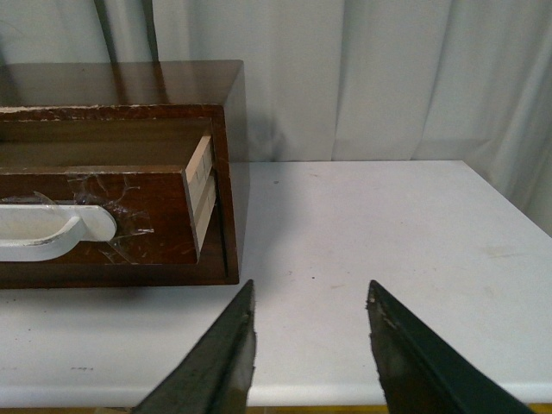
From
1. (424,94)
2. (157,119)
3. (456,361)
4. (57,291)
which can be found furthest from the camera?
(424,94)

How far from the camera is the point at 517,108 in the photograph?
58.0 cm

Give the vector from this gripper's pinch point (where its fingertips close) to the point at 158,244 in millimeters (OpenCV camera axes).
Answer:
(-92, 1, 145)

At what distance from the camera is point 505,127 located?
0.60 meters

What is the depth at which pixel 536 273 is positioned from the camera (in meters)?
0.41

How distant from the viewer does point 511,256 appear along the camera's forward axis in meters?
0.44

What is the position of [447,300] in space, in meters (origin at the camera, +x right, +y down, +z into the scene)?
(0.190, 0.099, 0.379)

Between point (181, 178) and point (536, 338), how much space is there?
1.207ft

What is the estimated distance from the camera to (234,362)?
7.1 cm

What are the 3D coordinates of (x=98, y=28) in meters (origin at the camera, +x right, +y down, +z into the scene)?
(-0.271, -0.280, 0.520)

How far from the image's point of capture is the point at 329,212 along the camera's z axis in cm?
52.9

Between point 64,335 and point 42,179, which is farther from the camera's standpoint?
point 64,335

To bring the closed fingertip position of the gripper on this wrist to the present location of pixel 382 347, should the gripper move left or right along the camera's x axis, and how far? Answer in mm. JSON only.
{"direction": "right", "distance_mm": 19}

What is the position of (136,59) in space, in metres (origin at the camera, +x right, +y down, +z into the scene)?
(-0.220, -0.239, 0.538)

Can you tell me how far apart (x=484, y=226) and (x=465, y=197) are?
8.4cm

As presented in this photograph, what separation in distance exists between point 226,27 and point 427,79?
0.34 meters

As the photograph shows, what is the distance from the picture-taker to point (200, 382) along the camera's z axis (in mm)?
63

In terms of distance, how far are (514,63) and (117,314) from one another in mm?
687

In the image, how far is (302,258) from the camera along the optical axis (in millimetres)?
440

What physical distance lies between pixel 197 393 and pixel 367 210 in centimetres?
50.1

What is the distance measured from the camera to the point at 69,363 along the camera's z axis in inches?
12.48

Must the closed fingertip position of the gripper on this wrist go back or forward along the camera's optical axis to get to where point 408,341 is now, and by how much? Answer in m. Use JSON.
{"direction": "back", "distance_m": 0.027}

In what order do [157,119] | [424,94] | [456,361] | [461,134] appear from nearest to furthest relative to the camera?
1. [456,361]
2. [157,119]
3. [424,94]
4. [461,134]

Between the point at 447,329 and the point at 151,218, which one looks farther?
the point at 447,329

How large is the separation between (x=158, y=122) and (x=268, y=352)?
23.4 cm

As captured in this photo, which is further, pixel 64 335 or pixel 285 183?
pixel 285 183

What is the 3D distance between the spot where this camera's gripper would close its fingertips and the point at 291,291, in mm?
299
